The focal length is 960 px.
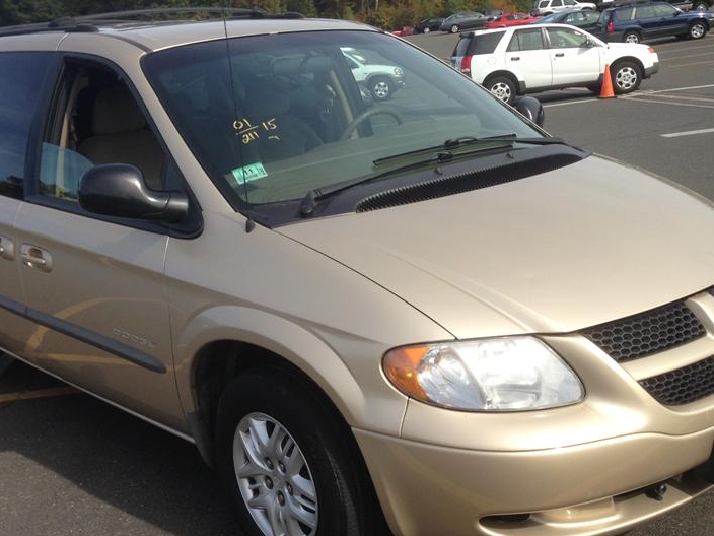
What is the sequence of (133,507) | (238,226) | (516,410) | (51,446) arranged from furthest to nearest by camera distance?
(51,446)
(133,507)
(238,226)
(516,410)

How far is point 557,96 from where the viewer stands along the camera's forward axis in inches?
851

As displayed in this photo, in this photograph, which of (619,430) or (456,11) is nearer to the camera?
(619,430)

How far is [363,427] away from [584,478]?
0.62 meters

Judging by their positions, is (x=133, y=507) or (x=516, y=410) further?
(x=133, y=507)

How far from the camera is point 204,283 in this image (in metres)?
3.24

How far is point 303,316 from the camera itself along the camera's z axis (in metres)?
2.91

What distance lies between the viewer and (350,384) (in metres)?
2.77

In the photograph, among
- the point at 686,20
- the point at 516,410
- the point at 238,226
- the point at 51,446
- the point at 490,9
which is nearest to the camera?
the point at 516,410

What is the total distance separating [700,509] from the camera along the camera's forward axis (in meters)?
3.46

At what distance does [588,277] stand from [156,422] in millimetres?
1845

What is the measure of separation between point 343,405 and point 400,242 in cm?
57

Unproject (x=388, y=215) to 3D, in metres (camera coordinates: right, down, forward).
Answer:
(0.11, -0.17, 3.23)

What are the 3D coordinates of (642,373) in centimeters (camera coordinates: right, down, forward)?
(80, 29, 271)

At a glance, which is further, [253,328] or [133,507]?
[133,507]

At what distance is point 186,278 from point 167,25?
1.44 m

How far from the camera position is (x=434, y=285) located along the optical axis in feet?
9.19

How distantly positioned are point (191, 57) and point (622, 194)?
1.74 m

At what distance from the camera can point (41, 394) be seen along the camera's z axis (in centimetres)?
536

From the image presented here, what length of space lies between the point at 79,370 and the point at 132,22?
162 centimetres

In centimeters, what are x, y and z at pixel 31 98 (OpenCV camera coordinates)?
(-146, -76, 426)

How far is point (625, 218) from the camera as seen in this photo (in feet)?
10.8

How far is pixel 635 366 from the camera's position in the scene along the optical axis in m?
2.72
